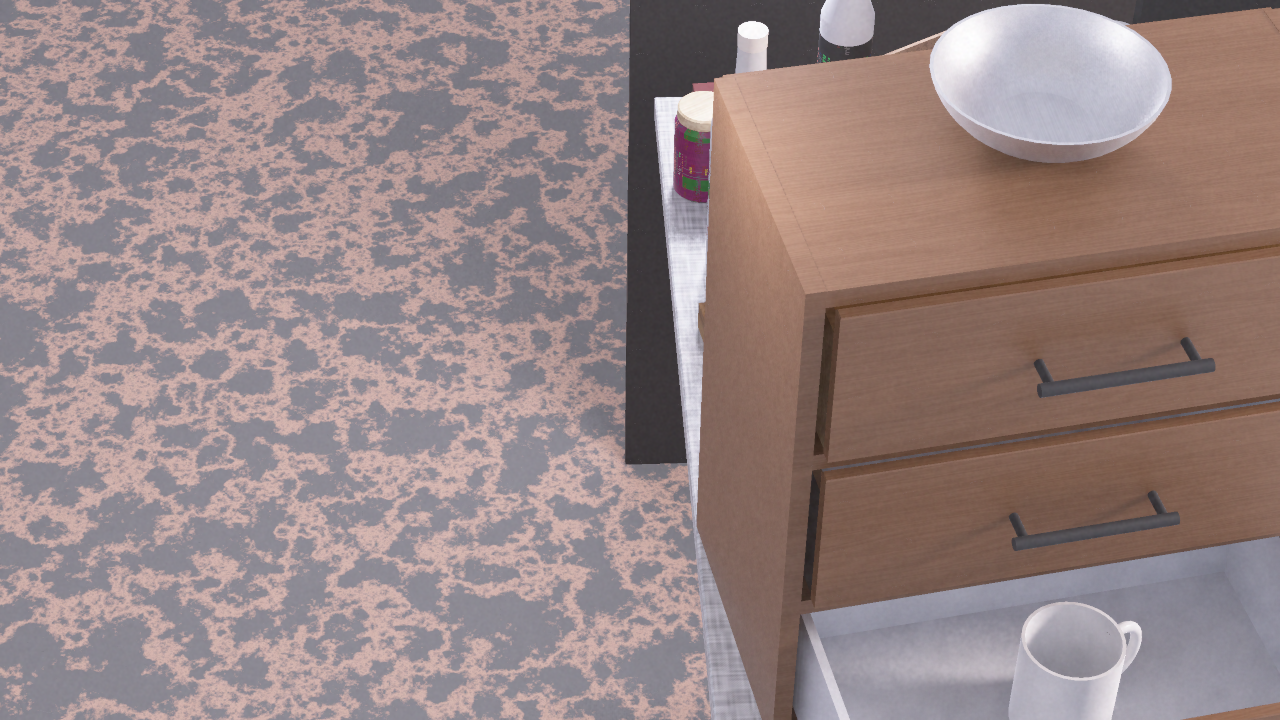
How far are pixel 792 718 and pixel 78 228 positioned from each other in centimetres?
230.3

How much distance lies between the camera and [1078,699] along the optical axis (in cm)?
205.4

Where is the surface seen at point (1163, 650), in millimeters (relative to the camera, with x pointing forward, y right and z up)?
(2194, 467, -259)

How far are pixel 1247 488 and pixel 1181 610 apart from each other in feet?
0.782

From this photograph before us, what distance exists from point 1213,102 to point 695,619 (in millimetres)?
1662

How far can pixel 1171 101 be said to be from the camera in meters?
1.965

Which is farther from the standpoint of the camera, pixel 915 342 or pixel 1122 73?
pixel 1122 73

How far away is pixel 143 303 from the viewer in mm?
3966

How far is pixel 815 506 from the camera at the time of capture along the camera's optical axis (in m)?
1.958

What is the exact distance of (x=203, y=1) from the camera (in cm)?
460.4

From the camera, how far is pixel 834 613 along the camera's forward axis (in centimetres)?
218.1

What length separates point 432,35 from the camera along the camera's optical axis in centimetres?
453.2

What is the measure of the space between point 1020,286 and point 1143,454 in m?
0.230

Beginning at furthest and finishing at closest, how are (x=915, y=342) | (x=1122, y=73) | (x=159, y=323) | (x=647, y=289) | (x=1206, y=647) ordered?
(x=159, y=323) → (x=647, y=289) → (x=1206, y=647) → (x=1122, y=73) → (x=915, y=342)

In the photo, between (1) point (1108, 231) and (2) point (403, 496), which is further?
(2) point (403, 496)

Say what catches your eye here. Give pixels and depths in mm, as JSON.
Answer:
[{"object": "bowl", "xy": [1049, 81], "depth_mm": 1973}]

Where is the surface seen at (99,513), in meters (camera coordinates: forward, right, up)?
(3.617, -0.795, -0.226)

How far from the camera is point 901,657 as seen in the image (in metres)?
2.184
